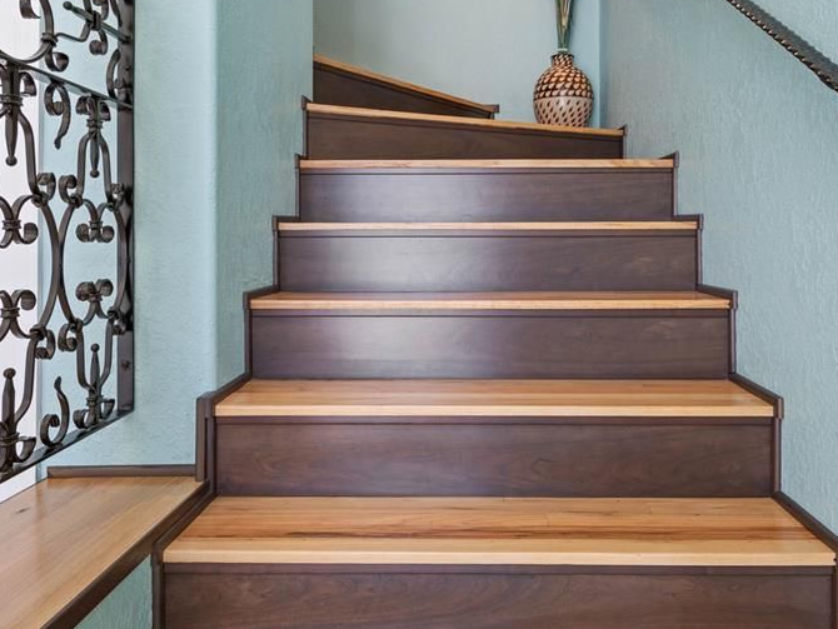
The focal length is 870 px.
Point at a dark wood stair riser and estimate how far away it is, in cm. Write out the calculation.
Location: (497, 615)
Edges: (169, 610), (829, 615)
Apparent span = √((829 − 169)² + (615 − 610)²) = 660 px
Real span ≈ 85.5 cm
Depth = focal length × real span ÷ apparent span = 870 × 85.5 ÷ 660 = 112.7 cm
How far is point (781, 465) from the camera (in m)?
1.284
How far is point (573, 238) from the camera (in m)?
1.676
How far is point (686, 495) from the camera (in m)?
1.301
